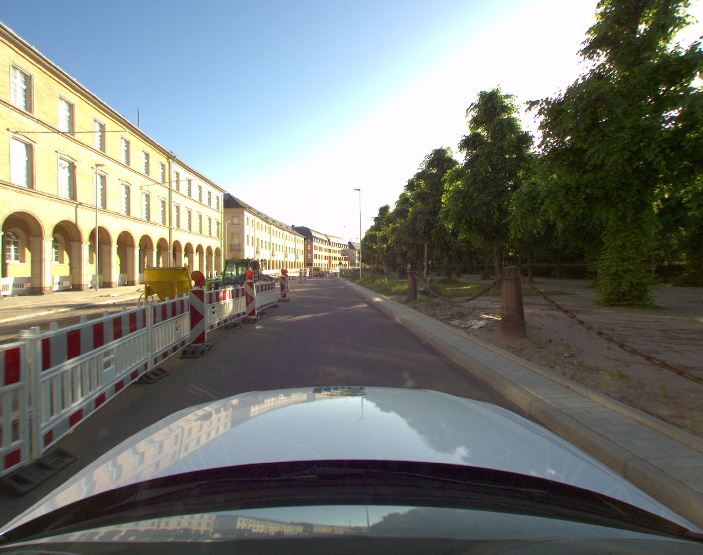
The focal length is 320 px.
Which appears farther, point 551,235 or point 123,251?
point 123,251

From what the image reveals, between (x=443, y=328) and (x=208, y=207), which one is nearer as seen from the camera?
(x=443, y=328)

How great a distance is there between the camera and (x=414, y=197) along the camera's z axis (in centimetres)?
2387

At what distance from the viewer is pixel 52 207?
60.0 ft

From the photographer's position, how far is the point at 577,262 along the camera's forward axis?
124ft

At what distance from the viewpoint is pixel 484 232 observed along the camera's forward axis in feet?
56.4

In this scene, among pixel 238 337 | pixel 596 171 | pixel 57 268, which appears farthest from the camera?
pixel 57 268

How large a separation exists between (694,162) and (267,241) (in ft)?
249

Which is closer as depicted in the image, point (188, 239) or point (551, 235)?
point (551, 235)

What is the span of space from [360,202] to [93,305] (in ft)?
71.4

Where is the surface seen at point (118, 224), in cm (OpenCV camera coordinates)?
(-1880, -419, 2461)

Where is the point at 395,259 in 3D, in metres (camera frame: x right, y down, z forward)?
(6.03, -2.50, 44.55)

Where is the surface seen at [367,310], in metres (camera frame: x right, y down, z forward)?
(0.53, 1.13, 11.20)

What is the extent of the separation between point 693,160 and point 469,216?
25.1 ft

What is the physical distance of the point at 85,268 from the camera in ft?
69.4

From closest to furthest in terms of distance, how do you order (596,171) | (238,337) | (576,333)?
(576,333) < (238,337) < (596,171)

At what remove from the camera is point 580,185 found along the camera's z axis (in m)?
10.3

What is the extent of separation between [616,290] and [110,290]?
28.1 m

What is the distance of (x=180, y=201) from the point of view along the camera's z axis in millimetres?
35448

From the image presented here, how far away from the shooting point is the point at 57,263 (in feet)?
74.6

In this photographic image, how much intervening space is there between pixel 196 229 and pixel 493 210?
36.1 metres

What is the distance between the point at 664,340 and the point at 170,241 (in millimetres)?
37300

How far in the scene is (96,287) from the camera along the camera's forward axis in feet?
76.9
